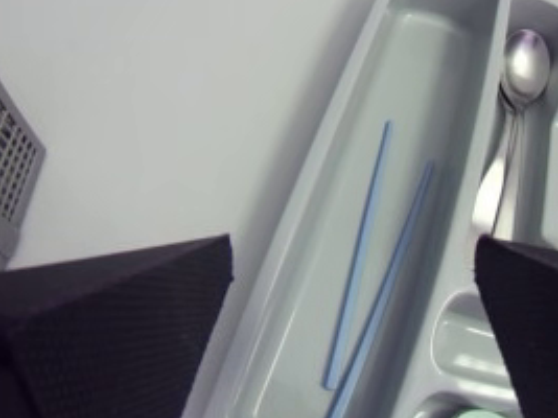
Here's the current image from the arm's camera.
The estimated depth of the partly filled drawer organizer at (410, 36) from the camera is 34 cm.
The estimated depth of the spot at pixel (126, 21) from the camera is 35 cm.
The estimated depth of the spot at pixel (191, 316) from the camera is 9 cm.
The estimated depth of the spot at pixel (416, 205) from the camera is 29 cm.
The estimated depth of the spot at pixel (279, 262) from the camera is 23 cm.
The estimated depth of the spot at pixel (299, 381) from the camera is 25 cm.
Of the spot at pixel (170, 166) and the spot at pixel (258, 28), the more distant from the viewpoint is the spot at pixel (258, 28).
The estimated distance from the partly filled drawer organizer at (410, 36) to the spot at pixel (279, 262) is 22 cm.
